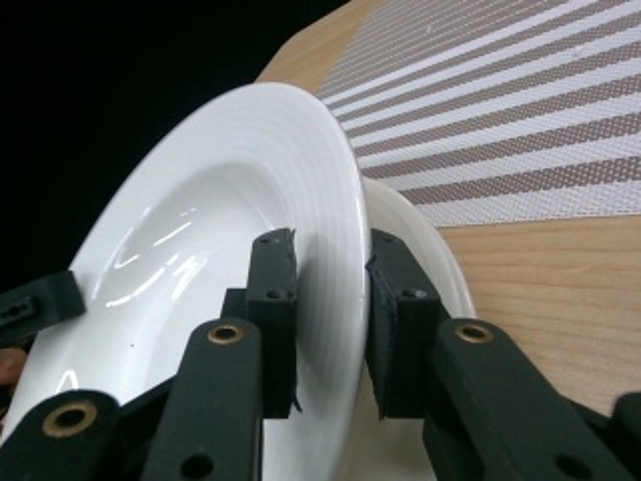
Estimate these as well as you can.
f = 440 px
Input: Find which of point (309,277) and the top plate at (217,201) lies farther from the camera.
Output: top plate at (217,201)
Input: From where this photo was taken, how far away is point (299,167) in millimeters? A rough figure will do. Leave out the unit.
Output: 133
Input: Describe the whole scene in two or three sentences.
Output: A dark gripper is holding the rim of a tilted white plate between its two jaws, with another white plate behind it. They are over a light wooden table with a striped woven mat on it. The upper left of the view is almost completely black.
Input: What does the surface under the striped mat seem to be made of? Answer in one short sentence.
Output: It seems to be made of light wood.
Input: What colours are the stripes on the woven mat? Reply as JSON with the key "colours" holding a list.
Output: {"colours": ["white", "greyish brown"]}
